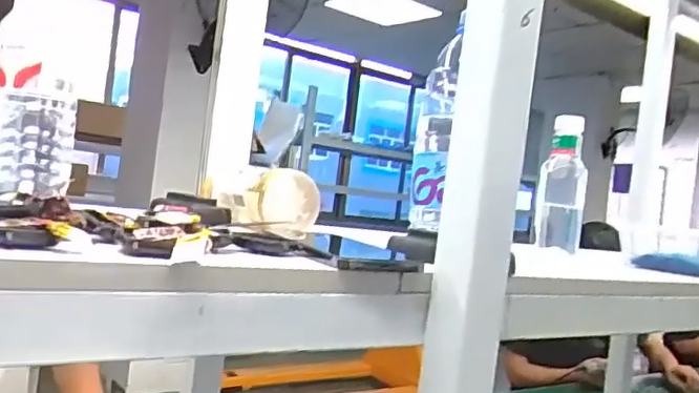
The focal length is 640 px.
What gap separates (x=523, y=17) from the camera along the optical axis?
1.509 ft

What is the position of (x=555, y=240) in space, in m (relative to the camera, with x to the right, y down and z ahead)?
(0.292, 0.062, 0.910)

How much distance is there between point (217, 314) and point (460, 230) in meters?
0.183

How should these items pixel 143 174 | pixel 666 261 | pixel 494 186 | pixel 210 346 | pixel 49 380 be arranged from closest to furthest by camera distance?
1. pixel 210 346
2. pixel 494 186
3. pixel 666 261
4. pixel 49 380
5. pixel 143 174

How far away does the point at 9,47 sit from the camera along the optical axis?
570 mm

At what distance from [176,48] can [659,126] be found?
73.22 inches

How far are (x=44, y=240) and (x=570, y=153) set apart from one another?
0.718m

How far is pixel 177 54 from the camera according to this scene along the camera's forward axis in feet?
8.327

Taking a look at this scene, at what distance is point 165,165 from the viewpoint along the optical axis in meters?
2.595

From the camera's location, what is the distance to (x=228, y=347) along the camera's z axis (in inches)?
15.47

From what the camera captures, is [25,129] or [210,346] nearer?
[210,346]

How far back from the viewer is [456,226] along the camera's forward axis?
469 millimetres

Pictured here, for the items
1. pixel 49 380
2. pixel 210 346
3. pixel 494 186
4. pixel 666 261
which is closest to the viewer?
pixel 210 346

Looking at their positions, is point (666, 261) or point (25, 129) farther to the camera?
point (666, 261)

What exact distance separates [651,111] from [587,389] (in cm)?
73.4

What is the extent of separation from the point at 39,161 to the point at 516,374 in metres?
1.584

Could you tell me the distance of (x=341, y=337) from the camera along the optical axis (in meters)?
0.446

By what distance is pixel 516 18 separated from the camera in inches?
17.96

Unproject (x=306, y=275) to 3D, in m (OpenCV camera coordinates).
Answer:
(-0.028, 0.052, 0.423)

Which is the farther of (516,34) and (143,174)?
(143,174)

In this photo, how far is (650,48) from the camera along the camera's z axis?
4.344ft

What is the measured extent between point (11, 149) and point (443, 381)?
1.421ft

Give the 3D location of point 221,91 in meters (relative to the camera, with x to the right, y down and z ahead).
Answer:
(-0.163, -0.134, 0.821)
